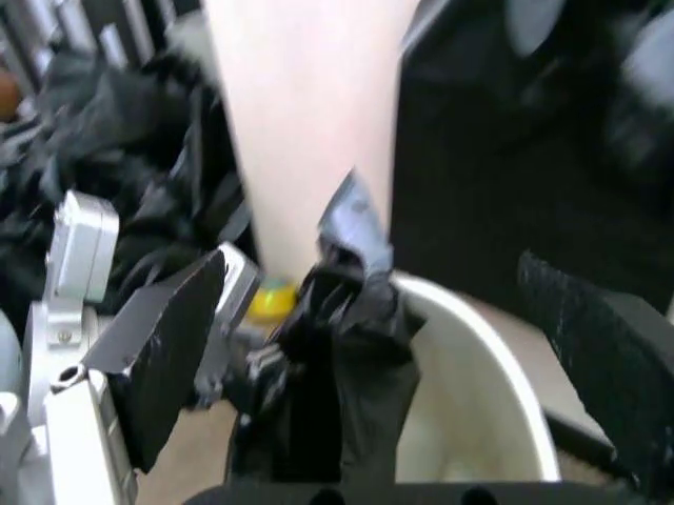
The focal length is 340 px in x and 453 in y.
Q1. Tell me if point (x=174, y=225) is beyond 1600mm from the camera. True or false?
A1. False.

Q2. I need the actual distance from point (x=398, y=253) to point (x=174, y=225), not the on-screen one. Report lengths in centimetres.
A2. 49.6

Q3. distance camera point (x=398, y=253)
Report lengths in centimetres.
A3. 54.2

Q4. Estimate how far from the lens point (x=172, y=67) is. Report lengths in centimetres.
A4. 96.3

